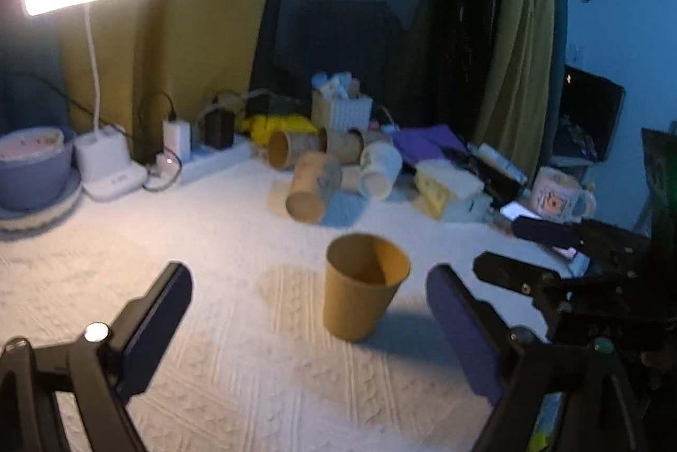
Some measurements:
Suppose the desk lamp gets packed so it sits right over the white cup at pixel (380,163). In the photo, does the desk lamp move left or right?
1) right 2) left
-> 1
A person stands opposite the camera, facing it. Is 'reach right from the white cup' the right advice for getting the desk lamp?
1) no 2) yes
-> 2
